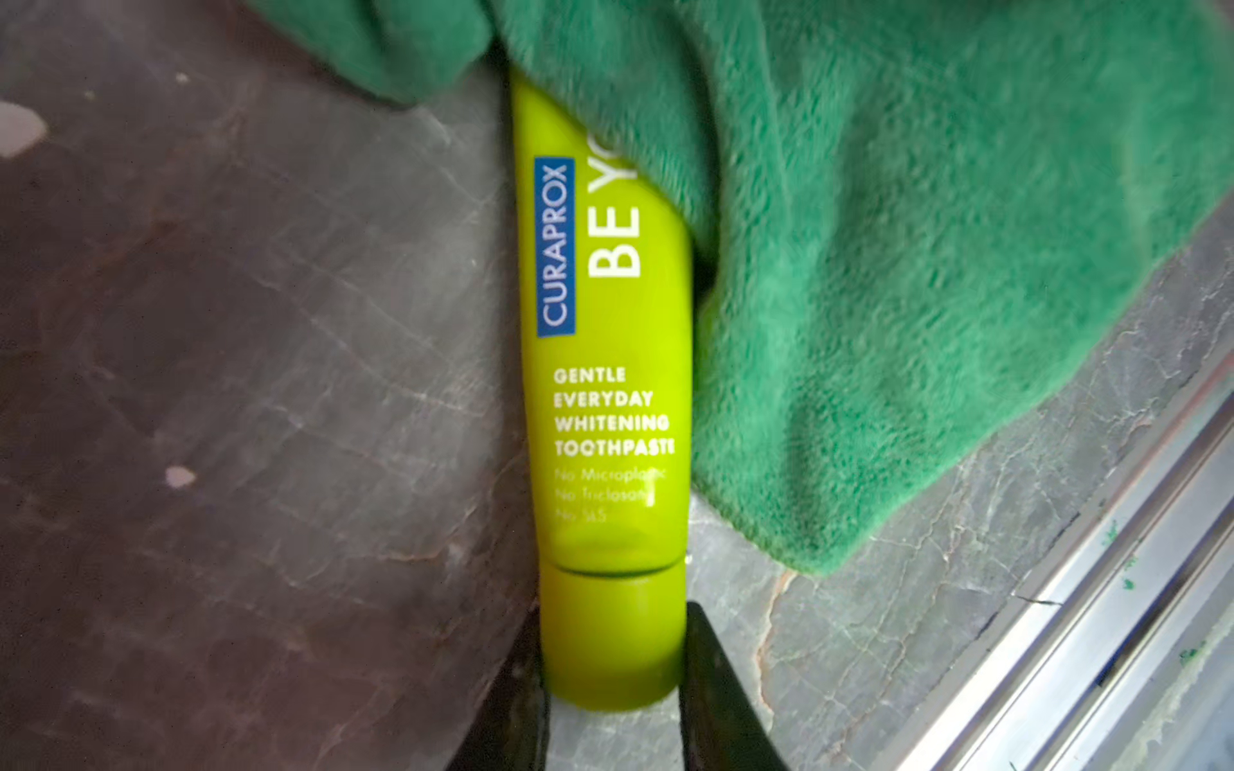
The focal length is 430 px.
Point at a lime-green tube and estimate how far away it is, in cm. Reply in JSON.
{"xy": [606, 287], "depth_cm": 8.0}
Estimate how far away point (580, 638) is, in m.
0.080
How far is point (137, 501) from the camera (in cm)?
8.3
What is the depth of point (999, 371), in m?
0.092
